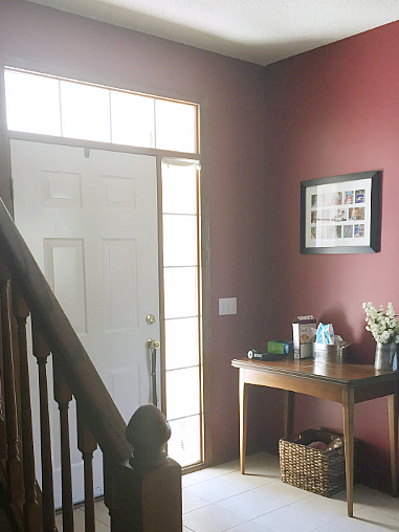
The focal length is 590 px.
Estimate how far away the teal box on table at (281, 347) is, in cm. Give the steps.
Edges: (267, 347), (293, 347)
True size ≈ 17.7 cm
Size in the image = 293 - 267 = 26 px
Depth = focal length · true size / size in the image = 590 · 17.7 / 26 = 401.7 cm
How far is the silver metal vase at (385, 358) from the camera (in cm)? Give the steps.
Edges: (385, 343), (385, 371)
True size ≈ 16.1 cm
Size in the image = 371 - 343 = 28 px
Depth = focal length · true size / size in the image = 590 · 16.1 / 28 = 339.2 cm
